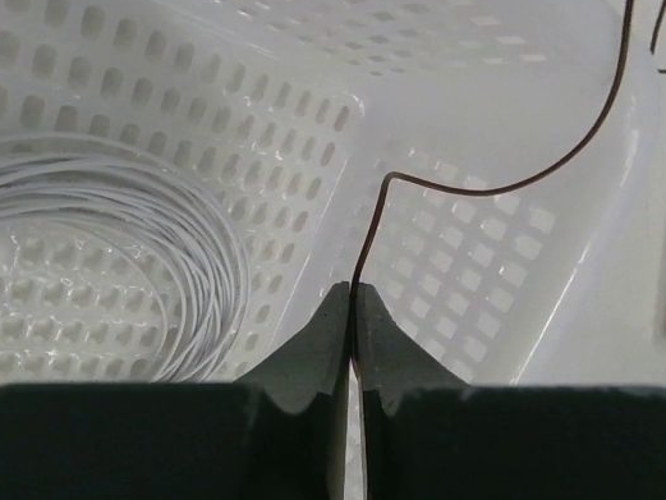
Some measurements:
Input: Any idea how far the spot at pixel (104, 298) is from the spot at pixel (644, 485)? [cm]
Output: 19.5 cm
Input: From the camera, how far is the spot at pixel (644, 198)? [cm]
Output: 35.6 cm
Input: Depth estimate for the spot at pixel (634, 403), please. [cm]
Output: 3.3 cm
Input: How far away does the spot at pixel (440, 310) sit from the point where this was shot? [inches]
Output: 7.3 in
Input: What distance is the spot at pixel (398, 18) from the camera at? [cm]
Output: 12.8 cm
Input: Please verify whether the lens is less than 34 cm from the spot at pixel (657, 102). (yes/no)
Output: yes
